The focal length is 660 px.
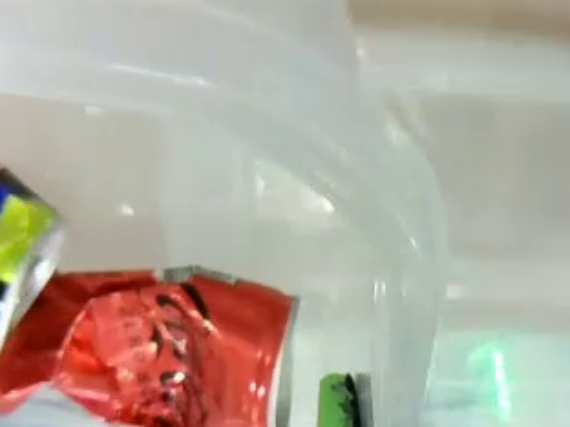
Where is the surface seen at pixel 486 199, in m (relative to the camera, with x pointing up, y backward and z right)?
(0.009, -0.371, 0.116)

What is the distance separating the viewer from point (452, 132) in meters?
0.348

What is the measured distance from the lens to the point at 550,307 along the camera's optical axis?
1.358 ft

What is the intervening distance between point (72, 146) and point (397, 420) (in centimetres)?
24.5

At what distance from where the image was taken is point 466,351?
421 millimetres

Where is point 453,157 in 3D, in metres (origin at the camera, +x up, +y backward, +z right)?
(0.032, -0.357, 0.093)

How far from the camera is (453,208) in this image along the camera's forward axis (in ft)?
1.233

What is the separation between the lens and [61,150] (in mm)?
317

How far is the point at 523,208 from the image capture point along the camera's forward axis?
373 millimetres

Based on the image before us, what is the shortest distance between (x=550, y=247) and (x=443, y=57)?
145 millimetres

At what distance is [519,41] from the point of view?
1.039 ft

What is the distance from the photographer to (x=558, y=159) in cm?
35.3

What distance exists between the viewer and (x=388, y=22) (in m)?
0.318

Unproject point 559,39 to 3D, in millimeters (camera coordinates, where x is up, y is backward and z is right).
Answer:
(92, -314, 139)
